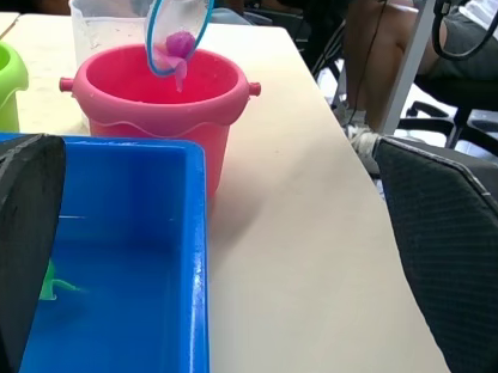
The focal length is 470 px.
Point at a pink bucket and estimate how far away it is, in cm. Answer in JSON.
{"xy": [127, 103], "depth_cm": 27.0}
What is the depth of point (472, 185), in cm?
6.9
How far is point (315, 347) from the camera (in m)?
0.24
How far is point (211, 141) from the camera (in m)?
0.29
